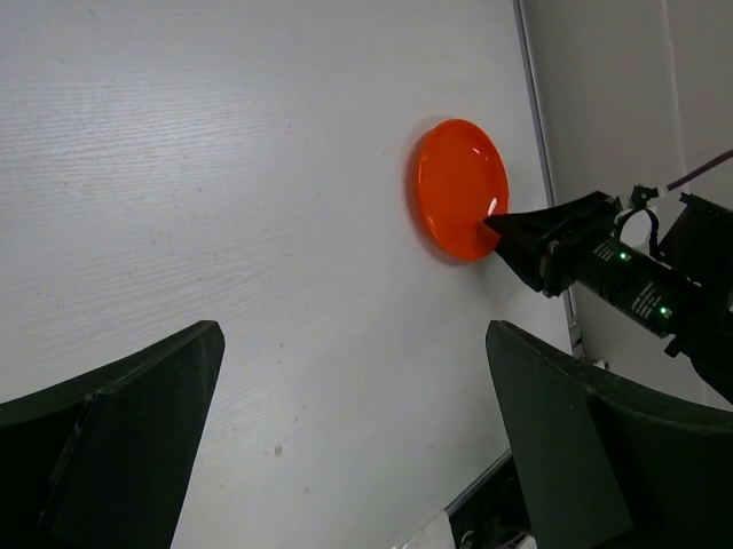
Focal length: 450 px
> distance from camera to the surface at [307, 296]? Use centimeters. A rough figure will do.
37 centimeters
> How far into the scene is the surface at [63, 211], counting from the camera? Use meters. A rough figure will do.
0.26 meters
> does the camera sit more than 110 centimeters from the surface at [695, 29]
no
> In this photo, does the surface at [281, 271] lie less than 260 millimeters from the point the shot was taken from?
no
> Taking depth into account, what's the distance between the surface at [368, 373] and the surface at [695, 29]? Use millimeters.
532 millimeters
